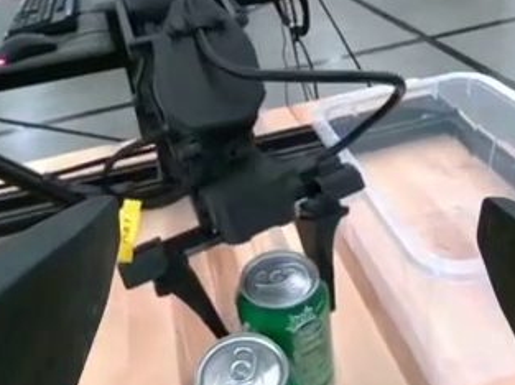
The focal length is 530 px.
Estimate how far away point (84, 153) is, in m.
0.803
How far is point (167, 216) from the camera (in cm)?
65.3
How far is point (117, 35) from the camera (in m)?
1.093
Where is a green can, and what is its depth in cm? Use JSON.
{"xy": [283, 293], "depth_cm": 35.5}
